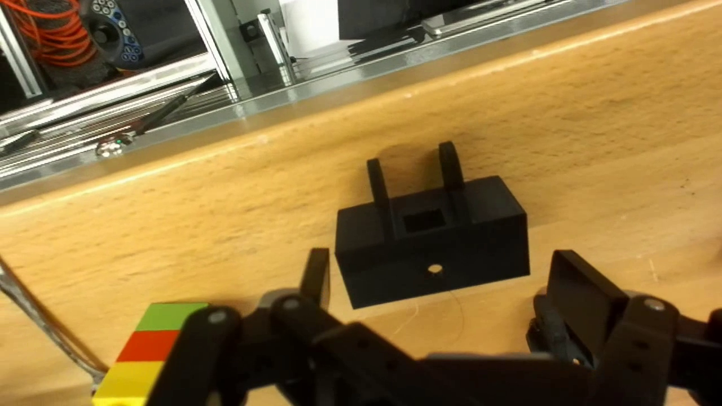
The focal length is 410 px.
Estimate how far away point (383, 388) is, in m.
0.078
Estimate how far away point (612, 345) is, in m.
0.091
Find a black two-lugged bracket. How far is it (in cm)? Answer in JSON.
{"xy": [432, 243], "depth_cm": 15.5}
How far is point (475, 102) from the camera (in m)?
0.172
